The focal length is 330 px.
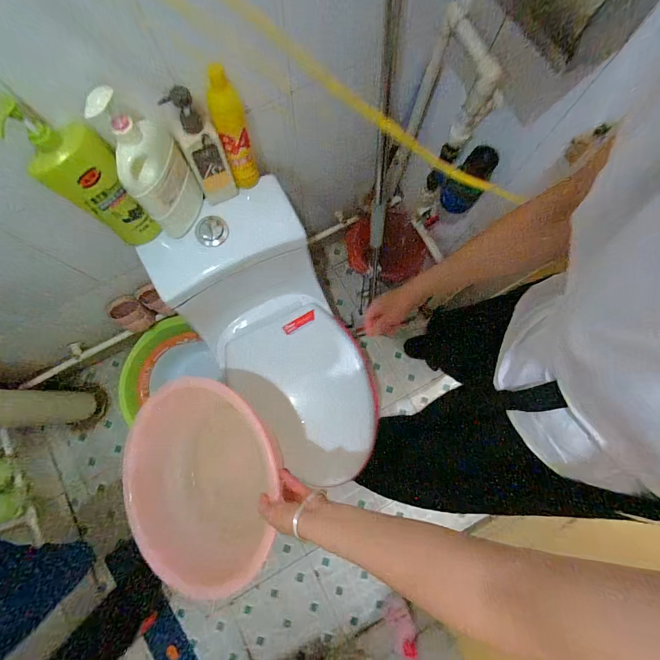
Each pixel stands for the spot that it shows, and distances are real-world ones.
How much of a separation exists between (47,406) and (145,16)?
1.227m

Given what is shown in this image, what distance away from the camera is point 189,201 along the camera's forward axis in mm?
655

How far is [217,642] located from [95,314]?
1.173 m

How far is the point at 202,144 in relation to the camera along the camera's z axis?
588 mm

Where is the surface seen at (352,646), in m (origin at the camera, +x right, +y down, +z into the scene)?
(0.066, 0.963, 1.003)

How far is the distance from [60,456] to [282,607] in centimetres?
93.3

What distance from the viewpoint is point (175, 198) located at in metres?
0.630

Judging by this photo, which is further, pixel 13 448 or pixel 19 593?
pixel 13 448

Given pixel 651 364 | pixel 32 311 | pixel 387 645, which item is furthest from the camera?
pixel 387 645

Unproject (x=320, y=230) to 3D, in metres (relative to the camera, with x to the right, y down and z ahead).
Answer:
(-0.037, -0.360, 1.186)

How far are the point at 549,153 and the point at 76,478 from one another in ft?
5.464

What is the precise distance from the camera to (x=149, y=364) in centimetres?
117.4

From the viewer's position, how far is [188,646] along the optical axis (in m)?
1.100

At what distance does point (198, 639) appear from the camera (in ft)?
3.649

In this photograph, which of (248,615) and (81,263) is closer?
(81,263)

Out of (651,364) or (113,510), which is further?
(113,510)

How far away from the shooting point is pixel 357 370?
0.908 m

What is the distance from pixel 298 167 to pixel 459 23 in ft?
1.550

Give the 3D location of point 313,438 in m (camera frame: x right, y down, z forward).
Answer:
(-0.045, 0.282, 0.855)

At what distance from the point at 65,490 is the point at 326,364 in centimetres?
102.7

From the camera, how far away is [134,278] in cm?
89.2

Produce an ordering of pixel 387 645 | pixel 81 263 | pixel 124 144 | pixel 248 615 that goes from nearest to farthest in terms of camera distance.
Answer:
pixel 124 144, pixel 81 263, pixel 387 645, pixel 248 615

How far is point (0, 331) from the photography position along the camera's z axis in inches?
34.84
